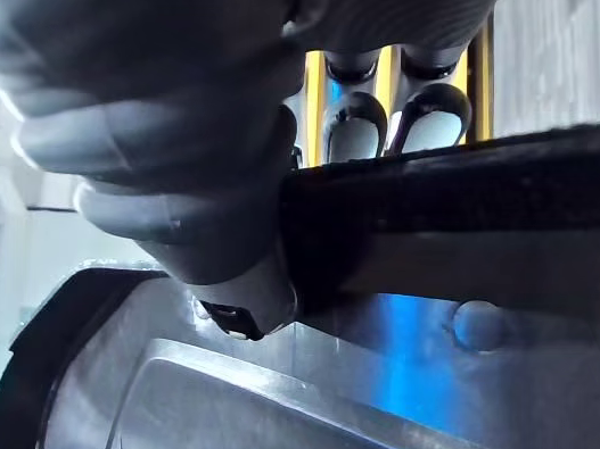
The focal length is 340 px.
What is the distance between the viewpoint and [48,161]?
5.5 cm

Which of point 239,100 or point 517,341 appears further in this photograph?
point 517,341

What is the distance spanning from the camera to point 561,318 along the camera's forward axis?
9.0 centimetres

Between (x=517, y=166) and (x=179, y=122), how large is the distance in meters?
0.059

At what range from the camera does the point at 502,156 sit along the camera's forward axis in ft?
0.221

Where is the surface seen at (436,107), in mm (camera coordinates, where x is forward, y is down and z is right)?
(121, -40, 46)

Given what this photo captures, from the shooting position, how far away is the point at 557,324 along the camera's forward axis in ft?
0.298

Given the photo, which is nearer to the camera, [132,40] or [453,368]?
[132,40]

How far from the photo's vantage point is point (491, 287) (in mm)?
89

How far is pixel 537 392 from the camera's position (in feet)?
0.308

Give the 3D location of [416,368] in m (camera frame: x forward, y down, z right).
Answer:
(0.104, 0.043, 0.035)

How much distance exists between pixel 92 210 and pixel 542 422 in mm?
122

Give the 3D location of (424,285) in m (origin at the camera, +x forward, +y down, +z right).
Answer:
(0.093, 0.016, 0.033)

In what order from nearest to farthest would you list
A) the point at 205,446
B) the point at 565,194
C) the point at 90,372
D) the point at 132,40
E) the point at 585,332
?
the point at 132,40 < the point at 565,194 < the point at 585,332 < the point at 205,446 < the point at 90,372

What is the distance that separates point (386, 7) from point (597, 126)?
0.046 metres

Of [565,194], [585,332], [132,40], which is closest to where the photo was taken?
[132,40]

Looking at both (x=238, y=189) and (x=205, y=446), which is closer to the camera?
(x=238, y=189)

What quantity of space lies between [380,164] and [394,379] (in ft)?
0.222

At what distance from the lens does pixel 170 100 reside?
0.165 feet

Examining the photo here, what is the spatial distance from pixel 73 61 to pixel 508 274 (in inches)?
3.78

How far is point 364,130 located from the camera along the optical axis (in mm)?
126

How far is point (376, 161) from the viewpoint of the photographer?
0.271 feet

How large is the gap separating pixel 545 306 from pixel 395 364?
0.043 meters
